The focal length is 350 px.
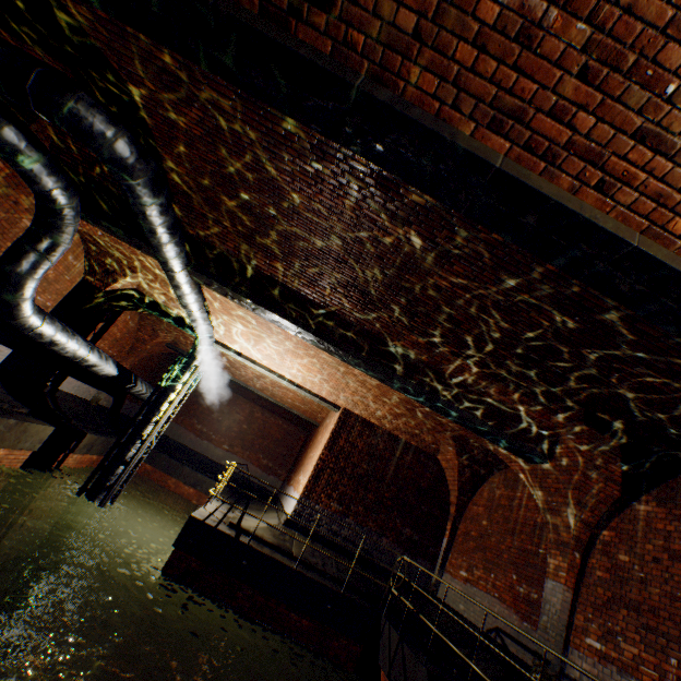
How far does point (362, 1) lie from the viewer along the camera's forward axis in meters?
2.42

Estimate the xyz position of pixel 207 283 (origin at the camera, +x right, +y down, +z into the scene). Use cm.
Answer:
(-283, -123, 751)

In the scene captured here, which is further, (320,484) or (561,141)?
(320,484)

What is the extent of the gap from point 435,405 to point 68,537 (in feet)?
33.2

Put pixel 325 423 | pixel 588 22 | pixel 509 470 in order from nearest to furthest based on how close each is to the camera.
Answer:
pixel 588 22 < pixel 509 470 < pixel 325 423

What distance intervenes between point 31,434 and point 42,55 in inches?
334

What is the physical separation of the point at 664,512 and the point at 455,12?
785 cm

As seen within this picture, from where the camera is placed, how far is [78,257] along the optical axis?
1056cm

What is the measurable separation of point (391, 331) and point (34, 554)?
10.6 meters

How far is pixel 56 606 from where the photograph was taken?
11.5 metres

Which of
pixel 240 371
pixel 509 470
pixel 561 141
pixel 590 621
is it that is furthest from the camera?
pixel 240 371

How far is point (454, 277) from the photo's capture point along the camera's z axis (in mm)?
4572

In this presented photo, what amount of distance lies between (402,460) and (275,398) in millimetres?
7139

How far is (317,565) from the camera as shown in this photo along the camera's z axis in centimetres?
901

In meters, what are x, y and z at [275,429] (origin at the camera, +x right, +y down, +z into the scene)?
(-3.85, 5.30, 20.80)

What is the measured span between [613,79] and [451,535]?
39.1 ft

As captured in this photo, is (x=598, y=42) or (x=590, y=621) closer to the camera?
(x=598, y=42)

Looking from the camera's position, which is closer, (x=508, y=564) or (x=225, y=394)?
(x=508, y=564)

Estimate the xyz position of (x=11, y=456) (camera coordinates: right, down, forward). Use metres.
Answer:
(-8.21, 2.90, 8.78)

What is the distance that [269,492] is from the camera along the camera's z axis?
768 inches

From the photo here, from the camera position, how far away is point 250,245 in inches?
245

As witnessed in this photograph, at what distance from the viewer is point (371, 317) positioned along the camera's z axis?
21.0 feet

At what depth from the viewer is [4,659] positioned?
343 inches
